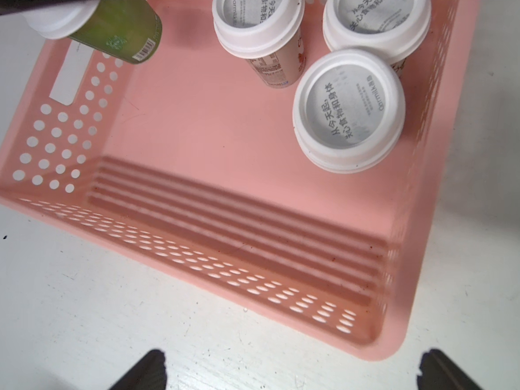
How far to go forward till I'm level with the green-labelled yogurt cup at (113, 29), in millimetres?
That'd be 177 mm.
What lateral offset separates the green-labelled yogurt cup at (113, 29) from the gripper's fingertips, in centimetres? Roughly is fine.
Roughly 13 cm left for the green-labelled yogurt cup at (113, 29).
